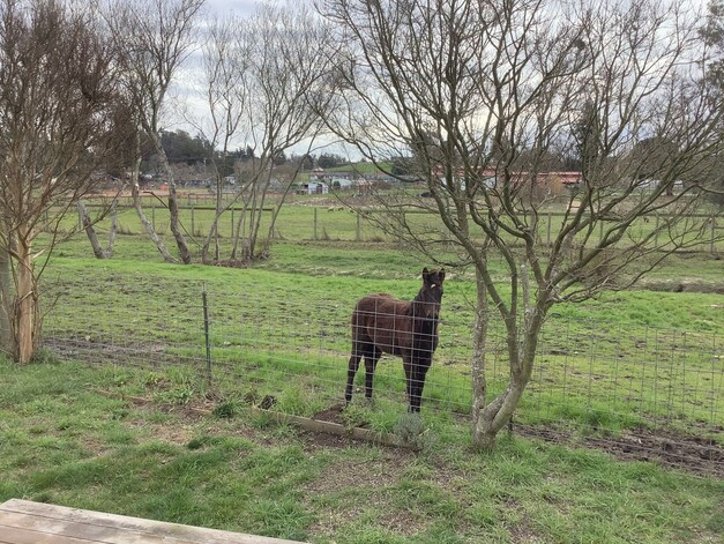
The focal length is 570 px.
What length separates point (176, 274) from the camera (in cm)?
1451

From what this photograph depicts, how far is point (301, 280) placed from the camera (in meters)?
14.1

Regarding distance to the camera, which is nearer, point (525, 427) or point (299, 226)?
point (525, 427)

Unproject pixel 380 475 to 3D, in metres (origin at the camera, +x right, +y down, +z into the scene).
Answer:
(0.14, 1.50, 4.25)

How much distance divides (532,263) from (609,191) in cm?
67

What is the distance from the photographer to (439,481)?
162 inches

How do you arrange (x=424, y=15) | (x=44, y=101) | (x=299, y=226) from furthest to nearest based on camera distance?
1. (x=299, y=226)
2. (x=44, y=101)
3. (x=424, y=15)

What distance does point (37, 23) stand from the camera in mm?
5920

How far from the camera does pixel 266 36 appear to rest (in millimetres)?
19110

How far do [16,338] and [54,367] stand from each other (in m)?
0.72

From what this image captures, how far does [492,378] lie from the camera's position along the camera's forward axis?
21.5 ft

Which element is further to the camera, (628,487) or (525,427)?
(525,427)

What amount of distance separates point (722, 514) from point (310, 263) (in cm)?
1529

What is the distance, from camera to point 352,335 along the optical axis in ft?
19.1

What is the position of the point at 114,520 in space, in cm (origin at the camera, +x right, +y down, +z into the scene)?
(-116, 116, 268)

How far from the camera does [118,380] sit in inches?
244

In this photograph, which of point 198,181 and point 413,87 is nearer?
point 413,87

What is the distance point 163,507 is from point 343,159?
3.39m

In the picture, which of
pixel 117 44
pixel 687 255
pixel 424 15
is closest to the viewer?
pixel 424 15

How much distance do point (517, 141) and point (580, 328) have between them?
6.48m

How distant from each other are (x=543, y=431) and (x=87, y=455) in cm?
390

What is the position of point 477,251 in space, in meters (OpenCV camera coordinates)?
(0.85, -0.15, 4.22)

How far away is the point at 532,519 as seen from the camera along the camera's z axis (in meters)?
3.63
